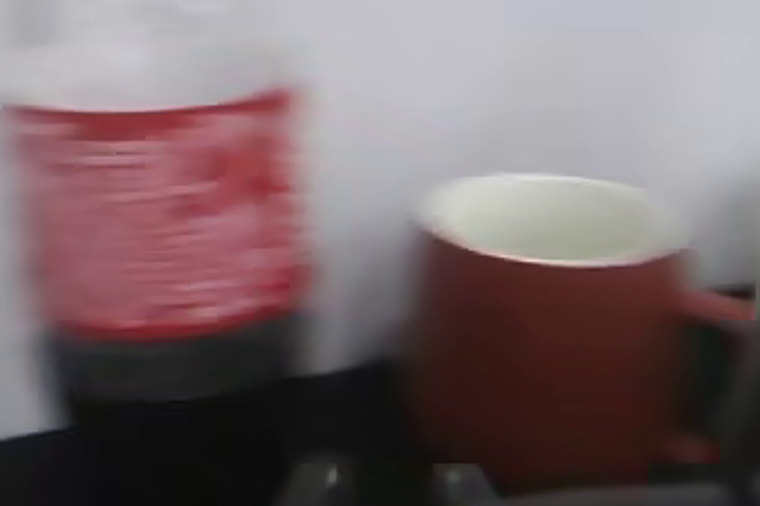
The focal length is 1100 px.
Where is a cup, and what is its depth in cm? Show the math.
Position in the image: (552, 305)
Edge pixels: (414, 323), (685, 346)
Apparent size = sqrt((685 - 414)^2 + (346 - 323)^2) = 272 px
Physical size ≈ 8.1 cm
Distance from the camera = focal length * physical size / apparent size = 1100 * 8.1 / 272 = 32.8 cm
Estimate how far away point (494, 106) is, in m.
0.406
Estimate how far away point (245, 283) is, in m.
0.207
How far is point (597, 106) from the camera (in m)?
0.428
